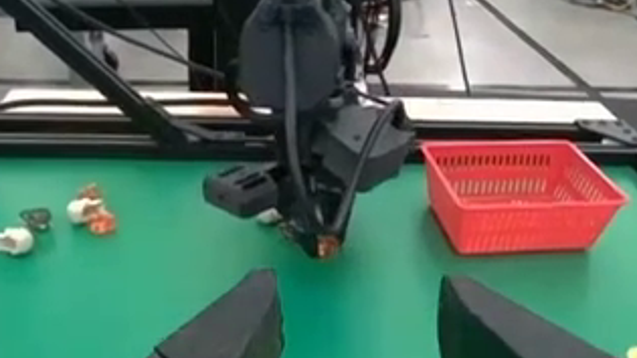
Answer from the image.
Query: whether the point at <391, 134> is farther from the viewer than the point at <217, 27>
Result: Nope
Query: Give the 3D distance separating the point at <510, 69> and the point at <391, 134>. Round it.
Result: 3.06m
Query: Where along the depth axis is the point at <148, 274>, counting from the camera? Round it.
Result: 0.52m
